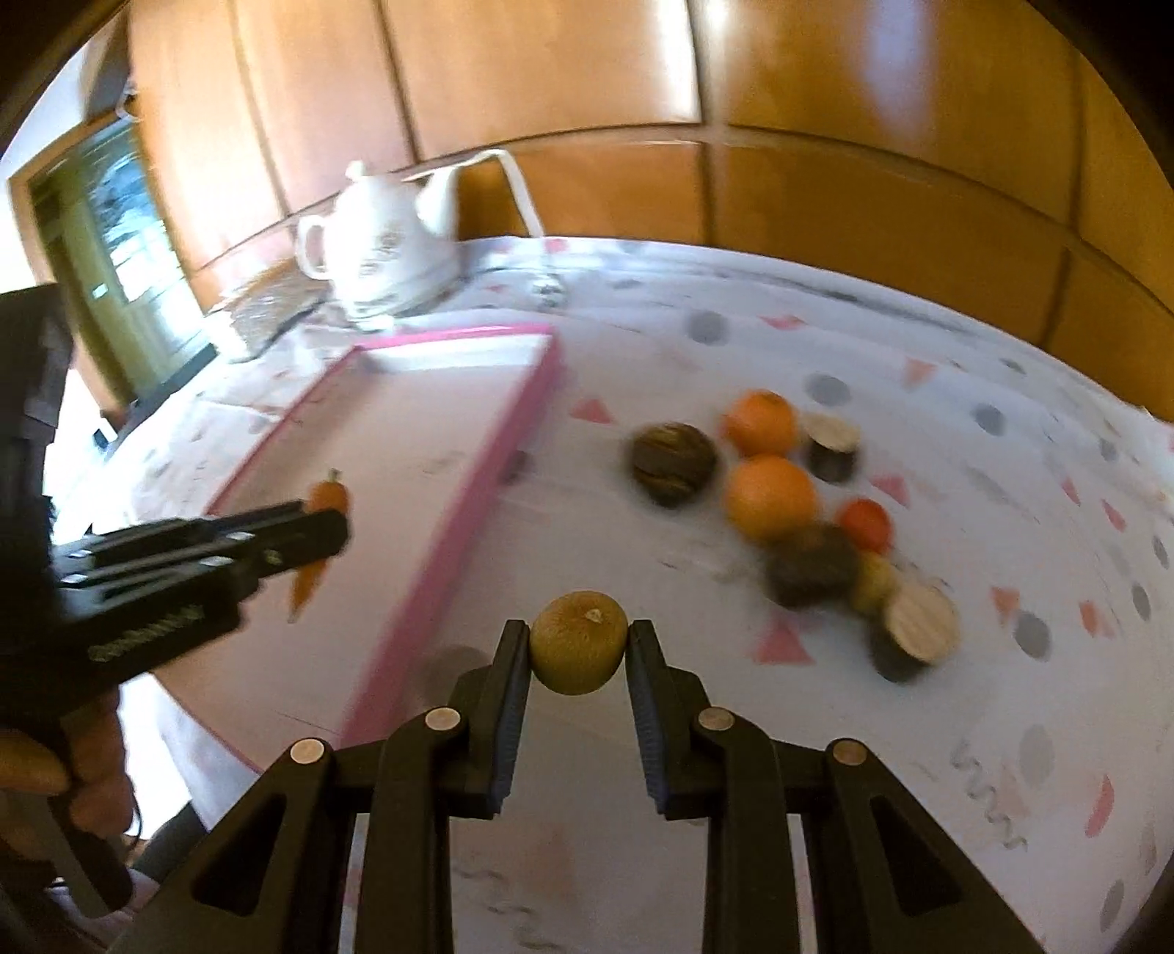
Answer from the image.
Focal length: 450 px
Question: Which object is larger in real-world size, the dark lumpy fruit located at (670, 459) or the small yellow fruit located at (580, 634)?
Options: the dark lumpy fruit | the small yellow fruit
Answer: the dark lumpy fruit

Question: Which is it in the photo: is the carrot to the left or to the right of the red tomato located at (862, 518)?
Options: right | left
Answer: left

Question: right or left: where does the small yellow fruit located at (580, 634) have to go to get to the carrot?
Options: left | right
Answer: left

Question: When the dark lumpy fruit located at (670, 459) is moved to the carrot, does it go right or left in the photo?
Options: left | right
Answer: left

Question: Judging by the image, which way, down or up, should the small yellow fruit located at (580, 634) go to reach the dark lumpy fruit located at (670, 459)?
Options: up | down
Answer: up

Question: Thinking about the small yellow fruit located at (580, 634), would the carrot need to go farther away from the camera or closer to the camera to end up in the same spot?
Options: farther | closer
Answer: closer

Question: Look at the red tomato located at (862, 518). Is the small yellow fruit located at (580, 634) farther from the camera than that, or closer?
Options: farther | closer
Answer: closer

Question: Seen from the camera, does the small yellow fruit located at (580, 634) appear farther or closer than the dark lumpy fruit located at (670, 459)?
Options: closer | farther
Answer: closer

